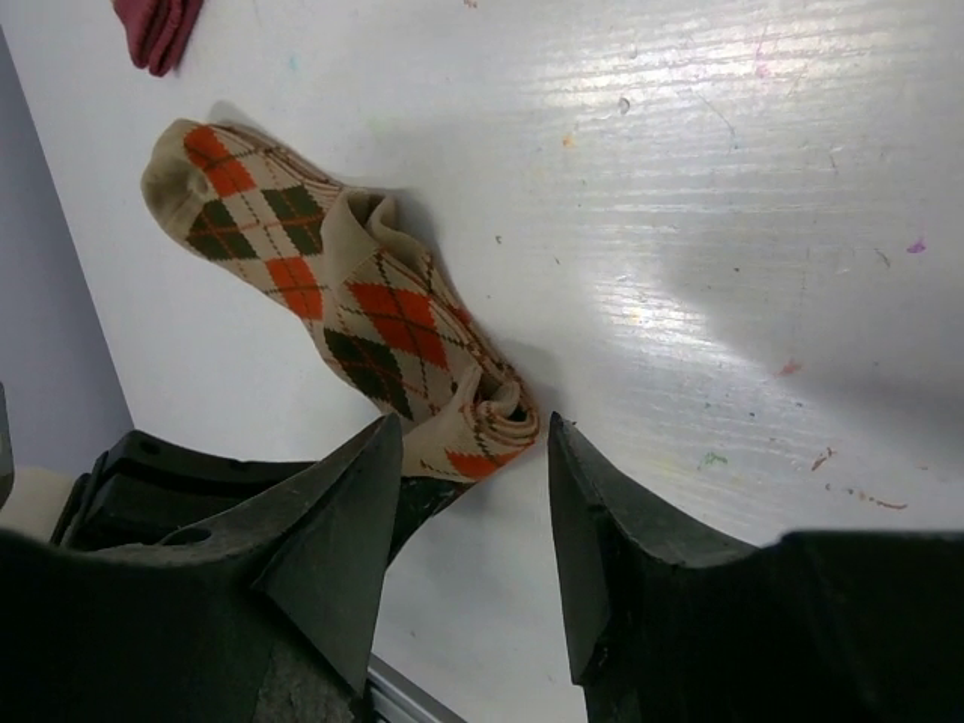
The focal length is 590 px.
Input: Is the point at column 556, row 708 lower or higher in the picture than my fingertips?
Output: lower
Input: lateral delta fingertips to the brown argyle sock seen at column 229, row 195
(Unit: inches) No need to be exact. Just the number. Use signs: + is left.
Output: +5
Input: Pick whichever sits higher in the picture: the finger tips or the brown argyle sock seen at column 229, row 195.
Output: the brown argyle sock seen at column 229, row 195
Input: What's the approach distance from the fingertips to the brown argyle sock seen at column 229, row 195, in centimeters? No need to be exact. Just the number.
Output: 17
